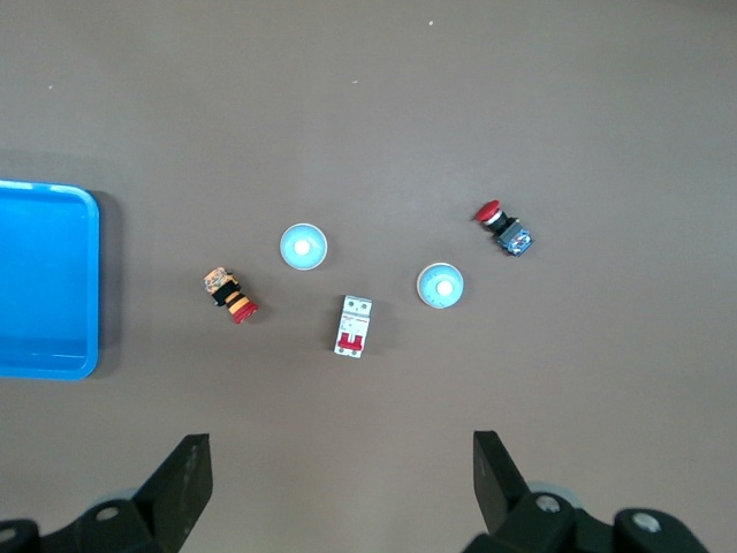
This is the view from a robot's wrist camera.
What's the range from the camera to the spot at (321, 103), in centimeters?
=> about 60.0 centimeters
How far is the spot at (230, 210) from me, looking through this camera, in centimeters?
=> about 61.3 centimeters
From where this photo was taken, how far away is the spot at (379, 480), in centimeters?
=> about 66.6 centimeters
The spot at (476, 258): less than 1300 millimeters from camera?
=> yes
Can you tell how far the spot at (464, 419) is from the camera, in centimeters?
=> about 65.8 centimeters
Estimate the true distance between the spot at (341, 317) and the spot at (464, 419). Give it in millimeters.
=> about 239 millimeters
